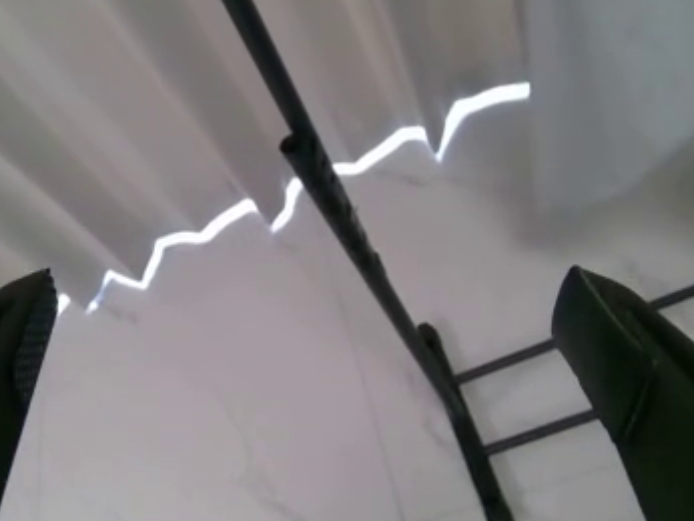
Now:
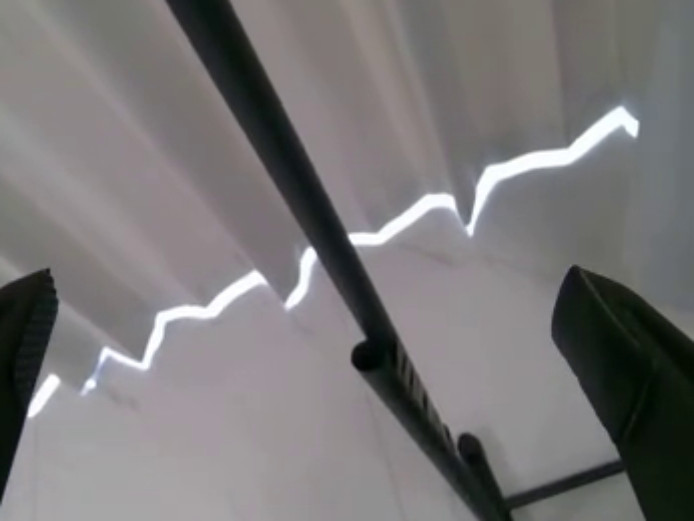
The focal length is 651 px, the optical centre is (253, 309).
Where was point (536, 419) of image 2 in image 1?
[487, 312]
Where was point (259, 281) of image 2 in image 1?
[250, 208]
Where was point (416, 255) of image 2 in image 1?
[390, 179]
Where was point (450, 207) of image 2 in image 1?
[422, 139]
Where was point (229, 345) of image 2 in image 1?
[221, 265]
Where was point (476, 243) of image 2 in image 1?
[444, 167]
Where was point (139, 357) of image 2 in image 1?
[139, 277]
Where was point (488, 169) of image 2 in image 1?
[456, 103]
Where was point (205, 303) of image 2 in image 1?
[200, 229]
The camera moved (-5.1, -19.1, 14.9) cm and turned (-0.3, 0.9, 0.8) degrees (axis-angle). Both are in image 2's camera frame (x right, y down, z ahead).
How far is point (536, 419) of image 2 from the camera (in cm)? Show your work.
Match in image 1: (487, 312)
Lens distortion: small
Without the rotation = (487, 312) rotated by (0.3, -0.9, -0.8) degrees = (476, 305)
Parallax in y = 305 - 419 = -114 px
Pixels from centre = 305 - 309 = -4 px
Depth = (focal length * move down - pixels from centre * move ahead) / parallax = (651 * (-19.1) - (-4) * 14.9) / (-114) = (-12434.1 - (-59.6)) / (-114) = -12374.5 / (-114) = 108.5 cm
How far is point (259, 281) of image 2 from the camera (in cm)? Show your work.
Match in image 1: (250, 208)
Lens distortion: small
Without the rotation = (250, 208) rotated by (0.3, -0.9, -0.8) degrees = (238, 205)
Parallax in y = 205 - 281 = -76 px
Pixels from centre = 205 - 309 = -104 px
Depth = (focal length * move down - pixels from centre * move ahead) / parallax = (651 * (-19.1) - (-104) * 14.9) / (-76) = (-12434.1 - (-1549.6)) / (-76) = -10884.5 / (-76) = 143.2 cm
